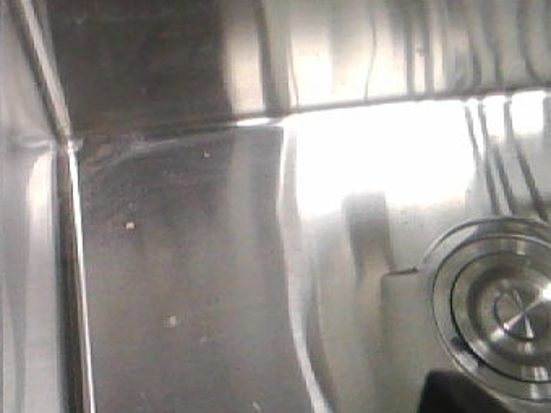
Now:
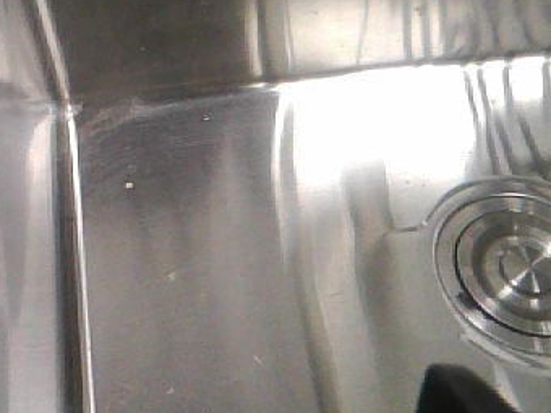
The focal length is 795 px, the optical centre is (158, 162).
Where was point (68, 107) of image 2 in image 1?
[69, 143]
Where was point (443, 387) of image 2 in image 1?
on the gripper
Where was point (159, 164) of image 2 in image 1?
[161, 203]
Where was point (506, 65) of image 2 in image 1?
[506, 100]
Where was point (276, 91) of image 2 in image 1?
[279, 126]
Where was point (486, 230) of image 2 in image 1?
[483, 272]
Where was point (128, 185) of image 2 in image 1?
[129, 225]
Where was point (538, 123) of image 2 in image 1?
[538, 161]
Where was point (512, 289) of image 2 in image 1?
[506, 333]
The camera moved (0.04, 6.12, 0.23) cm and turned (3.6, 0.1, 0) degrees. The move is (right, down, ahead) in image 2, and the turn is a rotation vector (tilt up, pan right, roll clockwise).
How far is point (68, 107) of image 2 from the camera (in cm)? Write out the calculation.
Match in image 1: (69, 143)
Lens distortion: small
Corrected for the turn = (69, 143) rotated by (-3.6, -0.1, 0) degrees = (68, 193)
Shift in y = 193 - 107 = 86 px
Pixels from centre = 193 - 162 = 31 px
Depth = (focal length * move down - pixels from centre * move ahead) / shift = (795 * 6.12 - 31 * 0.23) / 86 = (4865.4 - 7.13) / 86 = 4858.27 / 86 = 56.5 cm
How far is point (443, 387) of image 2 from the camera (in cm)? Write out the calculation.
Match in image 1: it moves with the camera, so can't triangulate
Depth by eye ≈ 10.2 cm
